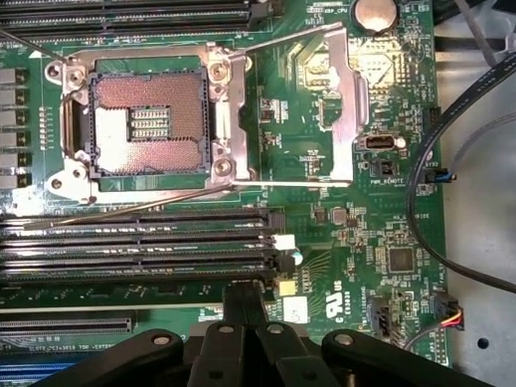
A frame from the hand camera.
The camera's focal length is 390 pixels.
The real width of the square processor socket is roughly six centimetres.
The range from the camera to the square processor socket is nineteen centimetres.
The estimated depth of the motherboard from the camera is twenty centimetres.
